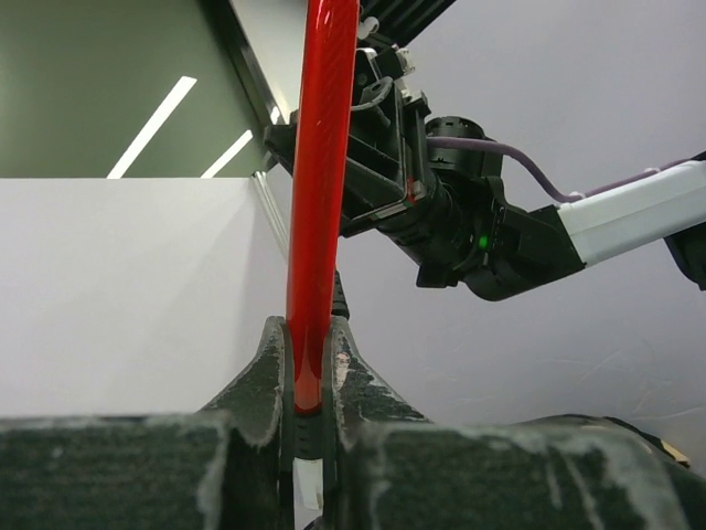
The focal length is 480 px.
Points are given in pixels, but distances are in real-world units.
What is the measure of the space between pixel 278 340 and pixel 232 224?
103.7 cm

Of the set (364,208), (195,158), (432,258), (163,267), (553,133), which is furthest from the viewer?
(195,158)

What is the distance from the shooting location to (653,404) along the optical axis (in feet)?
2.603

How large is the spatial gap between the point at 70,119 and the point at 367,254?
85.7 centimetres

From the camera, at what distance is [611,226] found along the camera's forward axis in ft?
1.335

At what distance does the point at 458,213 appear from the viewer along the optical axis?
0.370 m

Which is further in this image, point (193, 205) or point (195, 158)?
point (195, 158)

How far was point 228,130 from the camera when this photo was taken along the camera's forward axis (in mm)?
1584

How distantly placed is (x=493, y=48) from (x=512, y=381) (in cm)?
60.7

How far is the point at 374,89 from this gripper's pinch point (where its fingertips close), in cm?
22.6

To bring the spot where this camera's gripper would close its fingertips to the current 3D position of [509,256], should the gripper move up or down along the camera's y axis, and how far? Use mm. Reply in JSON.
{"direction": "up", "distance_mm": 25}

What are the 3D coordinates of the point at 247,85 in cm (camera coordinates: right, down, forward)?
(-38.1, -64.4, 168.5)

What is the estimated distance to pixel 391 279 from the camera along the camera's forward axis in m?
1.047

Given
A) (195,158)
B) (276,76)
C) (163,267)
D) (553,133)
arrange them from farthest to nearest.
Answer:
(276,76) → (195,158) → (163,267) → (553,133)

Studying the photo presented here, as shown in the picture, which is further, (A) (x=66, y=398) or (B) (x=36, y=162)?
(B) (x=36, y=162)

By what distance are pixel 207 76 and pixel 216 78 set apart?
3.6 centimetres

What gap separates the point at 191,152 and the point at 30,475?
4.988 ft

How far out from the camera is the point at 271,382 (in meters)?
0.093

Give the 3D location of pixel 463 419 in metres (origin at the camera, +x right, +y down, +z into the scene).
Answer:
(0.224, 0.314, 0.989)

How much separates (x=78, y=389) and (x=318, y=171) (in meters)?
0.775

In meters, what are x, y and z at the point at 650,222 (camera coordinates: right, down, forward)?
(0.250, -0.036, 0.419)

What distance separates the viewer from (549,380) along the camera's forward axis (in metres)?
0.882

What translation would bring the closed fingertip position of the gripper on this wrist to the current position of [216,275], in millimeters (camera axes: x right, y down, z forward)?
(-285, 4, 871)

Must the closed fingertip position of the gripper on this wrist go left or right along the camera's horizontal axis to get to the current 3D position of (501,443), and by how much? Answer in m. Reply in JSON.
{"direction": "right", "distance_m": 0.024}

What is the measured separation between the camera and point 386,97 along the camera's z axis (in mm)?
319

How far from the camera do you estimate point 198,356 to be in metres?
0.907

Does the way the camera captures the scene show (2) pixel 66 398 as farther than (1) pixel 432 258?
Yes
